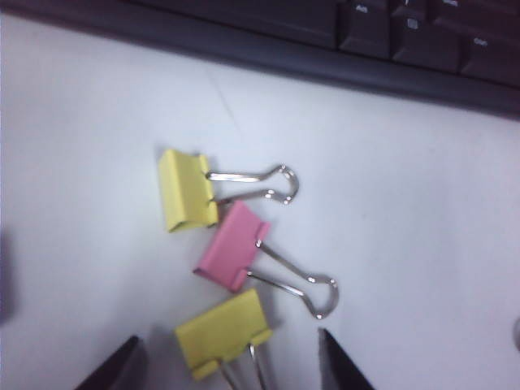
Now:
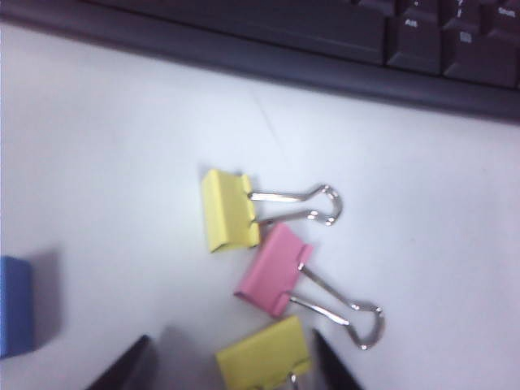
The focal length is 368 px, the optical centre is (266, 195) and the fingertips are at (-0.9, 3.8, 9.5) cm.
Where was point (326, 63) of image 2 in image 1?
[281, 46]
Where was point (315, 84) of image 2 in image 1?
[271, 67]
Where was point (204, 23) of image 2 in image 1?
[159, 3]
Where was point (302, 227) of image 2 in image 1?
[260, 205]
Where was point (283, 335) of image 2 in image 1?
[242, 308]
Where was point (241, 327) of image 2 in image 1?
[201, 302]
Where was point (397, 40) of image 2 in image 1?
[349, 25]
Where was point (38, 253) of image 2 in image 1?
out of view
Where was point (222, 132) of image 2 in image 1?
[179, 114]
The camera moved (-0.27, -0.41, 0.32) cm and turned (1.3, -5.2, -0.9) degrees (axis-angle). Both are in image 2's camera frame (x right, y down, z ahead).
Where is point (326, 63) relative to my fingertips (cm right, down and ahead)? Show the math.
In image 1: (281, 46)
Lens distortion: small
Corrected for the turn = (281, 46) rotated by (-1.3, 5.2, 0.9) degrees = (317, 55)
Parallax in x = 317 - 326 = -9 px, too small to triangulate
Depth ≈ 13.4 cm
Right of the camera = (x - centre x) · depth / focal length = (326 - 266) · 13.4 / 368 = 2.2 cm
Down from the camera = (y - centre y) · depth / focal length = (63 - 195) · 13.4 / 368 = -4.8 cm
From the fingertips = (right, down, depth) - fingertips = (2.2, -4.8, 13.4) - (-0.9, 3.8, 9.5) = (3.1, -8.6, 3.9) cm
Between the fingers? no
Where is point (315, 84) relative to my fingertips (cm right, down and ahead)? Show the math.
In image 1: (271, 67)
Lens distortion: small
Corrected for the turn = (271, 67) rotated by (-1.3, 5.2, 0.9) degrees = (306, 76)
Parallax in x = 306 - 315 = -9 px, too small to triangulate
Depth ≈ 14.0 cm
Right of the camera = (x - centre x) · depth / focal length = (315 - 266) · 14.0 / 368 = 1.9 cm
Down from the camera = (y - centre y) · depth / focal length = (84 - 195) · 14.0 / 368 = -4.2 cm
From the fingertips = (right, down, depth) - fingertips = (1.9, -4.2, 14.0) - (-0.9, 3.8, 9.5) = (2.8, -8.0, 4.5) cm
Between the fingers? no
